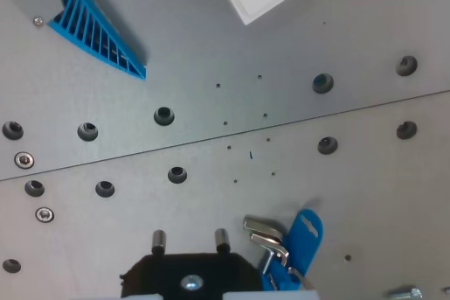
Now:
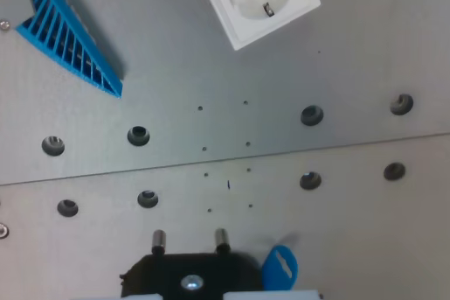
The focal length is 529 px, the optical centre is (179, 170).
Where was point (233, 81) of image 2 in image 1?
[247, 57]
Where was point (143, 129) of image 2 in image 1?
[168, 110]
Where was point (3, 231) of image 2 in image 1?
[48, 215]
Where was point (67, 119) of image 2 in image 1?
[98, 105]
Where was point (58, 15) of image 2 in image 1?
[85, 8]
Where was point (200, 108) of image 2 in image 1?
[218, 85]
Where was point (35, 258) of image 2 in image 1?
[78, 239]
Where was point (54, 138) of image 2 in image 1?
[88, 124]
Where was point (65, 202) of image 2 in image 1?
[102, 183]
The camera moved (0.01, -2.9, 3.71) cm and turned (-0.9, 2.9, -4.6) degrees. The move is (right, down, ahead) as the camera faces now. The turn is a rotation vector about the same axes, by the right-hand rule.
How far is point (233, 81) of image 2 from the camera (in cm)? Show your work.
In image 1: (247, 57)
Lens distortion: small
With the camera's turn undone = (247, 57) rotated by (0.9, -2.9, 4.6) degrees = (229, 54)
Parallax in y = 54 − 81 = -27 px
Pixels from centre = 54 − 170 = -116 px
Depth = (focal length × move down − pixels from centre × move ahead) / parallax = (529 × (-2.9) − (-116) × 3.71) / (-27) = (-1534.1 − (-430.36)) / (-27) = -1103.74 / (-27) = 40.9 cm
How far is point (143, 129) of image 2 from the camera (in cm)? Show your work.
In image 1: (168, 110)
Lens distortion: small
With the camera's turn undone = (168, 110) rotated by (0.9, -2.9, 4.6) degrees = (146, 100)
Parallax in y = 100 − 129 = -29 px
Pixels from centre = 100 − 170 = -70 px
Depth = (focal length × move down − pixels from centre × move ahead) / parallax = (529 × (-2.9) − (-70) × 3.71) / (-29) = (-1534.1 − (-259.7)) / (-29) = -1274.4 / (-29) = 43.9 cm
